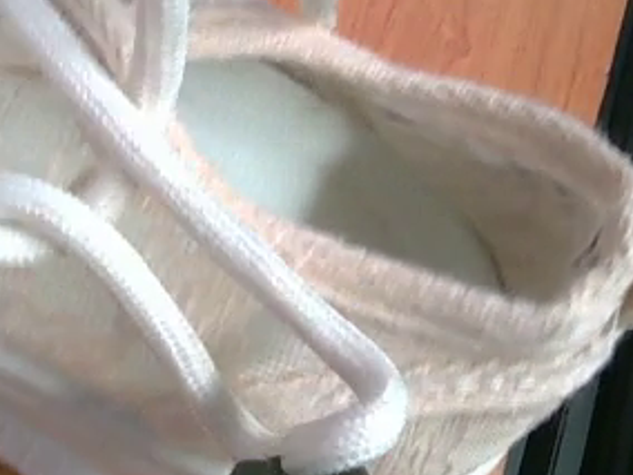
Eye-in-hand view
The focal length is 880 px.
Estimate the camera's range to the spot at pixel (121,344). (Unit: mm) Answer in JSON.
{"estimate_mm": 107}
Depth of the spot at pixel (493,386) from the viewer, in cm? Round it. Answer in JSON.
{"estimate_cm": 11}
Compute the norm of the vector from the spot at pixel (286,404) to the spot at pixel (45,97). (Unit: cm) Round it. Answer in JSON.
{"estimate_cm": 5}
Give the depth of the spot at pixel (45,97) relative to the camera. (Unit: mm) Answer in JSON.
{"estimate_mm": 100}
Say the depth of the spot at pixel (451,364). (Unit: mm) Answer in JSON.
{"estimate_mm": 108}
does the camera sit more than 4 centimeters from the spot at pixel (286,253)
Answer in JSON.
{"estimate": true}
